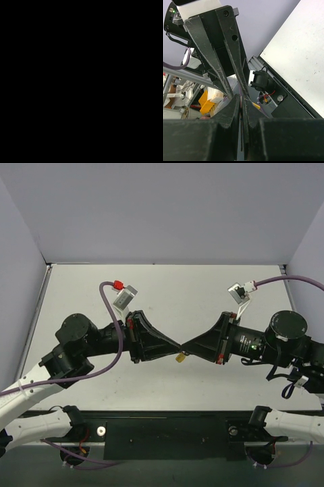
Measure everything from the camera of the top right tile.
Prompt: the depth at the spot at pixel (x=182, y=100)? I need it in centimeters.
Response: Roughly 147.2 cm.

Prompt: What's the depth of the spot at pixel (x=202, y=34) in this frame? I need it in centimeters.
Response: Roughly 16.4 cm.

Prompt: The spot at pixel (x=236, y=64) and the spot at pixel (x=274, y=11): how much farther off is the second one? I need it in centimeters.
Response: Roughly 58.4 cm.

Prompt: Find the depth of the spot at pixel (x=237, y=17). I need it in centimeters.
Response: Roughly 70.3 cm.

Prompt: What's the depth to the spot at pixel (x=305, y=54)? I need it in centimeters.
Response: Roughly 59.3 cm.

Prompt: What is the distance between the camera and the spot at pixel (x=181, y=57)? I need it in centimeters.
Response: Roughly 71.7 cm.

